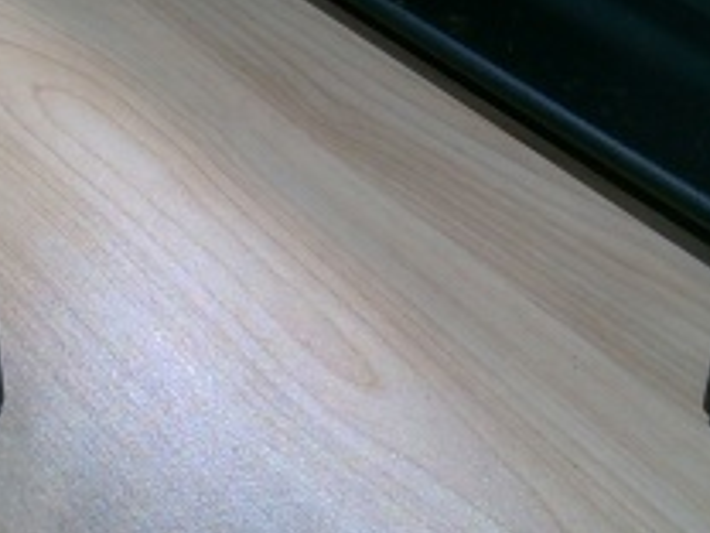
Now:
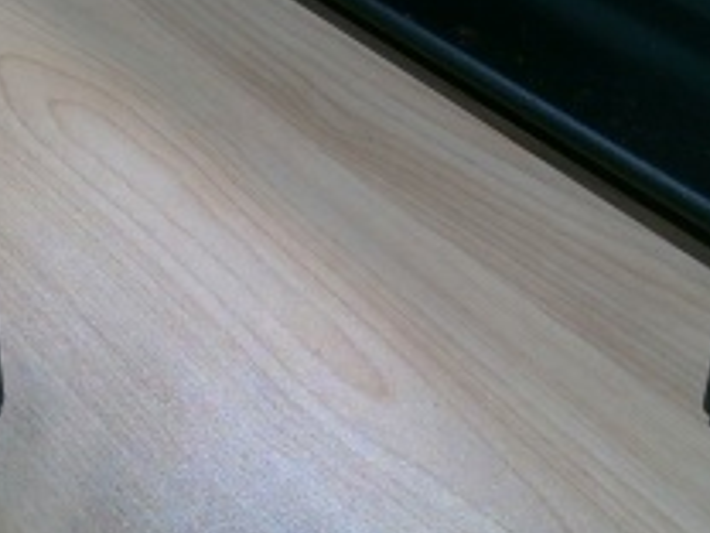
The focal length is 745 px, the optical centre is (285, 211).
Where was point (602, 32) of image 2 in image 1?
[593, 21]
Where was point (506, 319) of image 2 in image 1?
[497, 310]
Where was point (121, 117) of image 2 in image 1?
[107, 104]
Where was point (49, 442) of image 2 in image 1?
[34, 436]
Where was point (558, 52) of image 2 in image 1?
[548, 41]
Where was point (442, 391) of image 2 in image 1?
[432, 383]
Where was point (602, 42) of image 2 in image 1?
[593, 31]
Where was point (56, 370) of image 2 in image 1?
[41, 363]
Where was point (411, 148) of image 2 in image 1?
[401, 137]
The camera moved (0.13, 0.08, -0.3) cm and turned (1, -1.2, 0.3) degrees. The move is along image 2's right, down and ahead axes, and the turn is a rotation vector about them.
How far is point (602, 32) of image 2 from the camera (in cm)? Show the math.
Same point in image 1: (593, 21)
Lens distortion: small
Corrected for the turn = (593, 21) rotated by (-1, 1.2, -0.3) degrees = (609, 32)
Shift in x = 609 - 602 = 7 px, too small to triangulate
Estimated depth ≈ 30.9 cm
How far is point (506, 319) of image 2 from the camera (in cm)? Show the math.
Same point in image 1: (497, 310)
Lens distortion: small
Corrected for the turn = (497, 310) rotated by (-1, 1.2, -0.3) degrees = (515, 323)
Shift in x = 515 - 506 = 9 px, too small to triangulate
Estimated depth ≈ 20.5 cm
